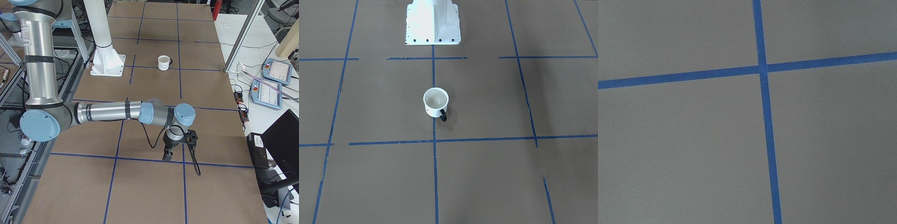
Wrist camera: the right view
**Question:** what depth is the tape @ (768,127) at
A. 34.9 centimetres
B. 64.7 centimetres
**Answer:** A. 34.9 centimetres

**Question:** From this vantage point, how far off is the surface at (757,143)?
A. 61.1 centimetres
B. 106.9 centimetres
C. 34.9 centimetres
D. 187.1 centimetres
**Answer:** C. 34.9 centimetres

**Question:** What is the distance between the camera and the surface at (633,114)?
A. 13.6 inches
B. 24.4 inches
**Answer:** A. 13.6 inches

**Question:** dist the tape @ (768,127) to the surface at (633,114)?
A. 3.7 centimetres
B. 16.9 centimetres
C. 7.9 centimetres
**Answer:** B. 16.9 centimetres

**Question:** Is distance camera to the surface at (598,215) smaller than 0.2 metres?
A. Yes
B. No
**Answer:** B. No

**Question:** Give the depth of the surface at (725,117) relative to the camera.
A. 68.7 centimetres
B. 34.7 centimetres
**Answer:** B. 34.7 centimetres

